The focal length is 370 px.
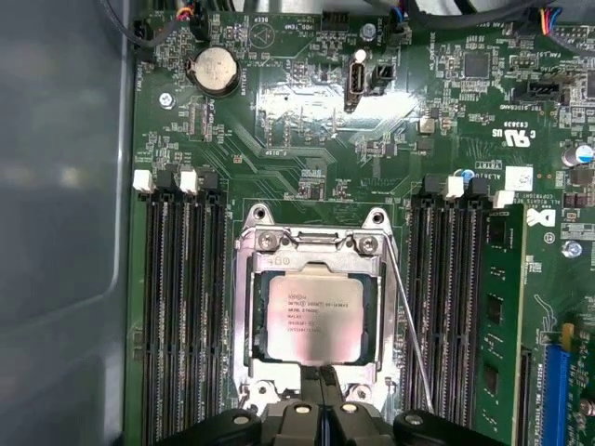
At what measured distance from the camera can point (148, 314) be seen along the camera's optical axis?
17.4 cm

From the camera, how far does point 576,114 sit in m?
0.17

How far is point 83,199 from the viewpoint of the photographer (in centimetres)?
14.4

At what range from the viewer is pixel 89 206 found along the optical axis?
0.486 ft

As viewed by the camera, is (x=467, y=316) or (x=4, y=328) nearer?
(x=4, y=328)

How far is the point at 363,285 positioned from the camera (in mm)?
168

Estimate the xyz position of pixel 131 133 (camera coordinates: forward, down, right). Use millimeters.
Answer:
(176, -45, -80)

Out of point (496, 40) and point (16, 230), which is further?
point (496, 40)

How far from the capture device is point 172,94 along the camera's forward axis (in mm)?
175

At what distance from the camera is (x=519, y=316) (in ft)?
0.46

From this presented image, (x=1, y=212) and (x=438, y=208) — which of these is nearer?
(x=1, y=212)

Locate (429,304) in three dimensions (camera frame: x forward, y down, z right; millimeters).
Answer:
(172, 36, 62)

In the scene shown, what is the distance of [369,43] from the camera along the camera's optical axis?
173mm

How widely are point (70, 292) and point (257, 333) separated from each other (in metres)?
0.08

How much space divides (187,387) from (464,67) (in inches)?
7.93

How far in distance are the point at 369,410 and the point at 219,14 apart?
18.0cm

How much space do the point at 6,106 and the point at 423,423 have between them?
0.15 meters

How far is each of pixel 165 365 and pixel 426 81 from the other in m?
0.18

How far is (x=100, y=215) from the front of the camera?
0.514 ft

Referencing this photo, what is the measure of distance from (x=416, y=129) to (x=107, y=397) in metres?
0.19

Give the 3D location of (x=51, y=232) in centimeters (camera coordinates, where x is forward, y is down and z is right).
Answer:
(12.6, 0.2, -8.5)
